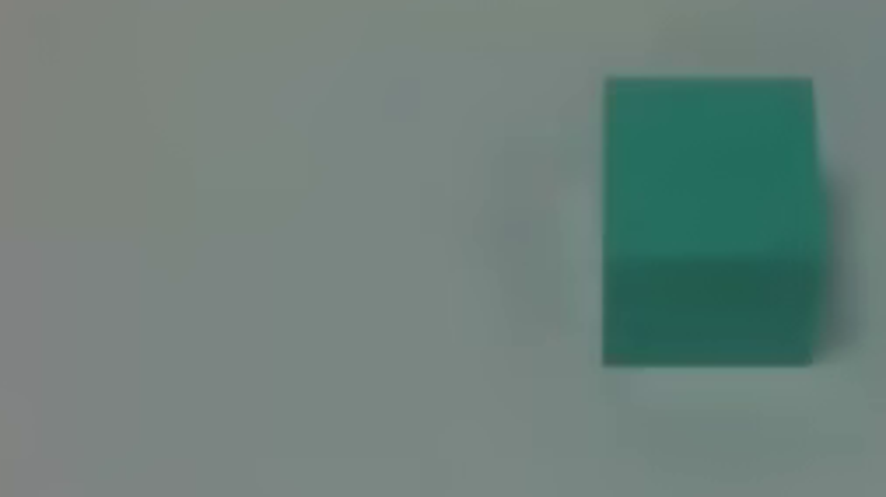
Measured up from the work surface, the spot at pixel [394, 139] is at 0.000 meters.
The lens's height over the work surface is 0.345 meters.
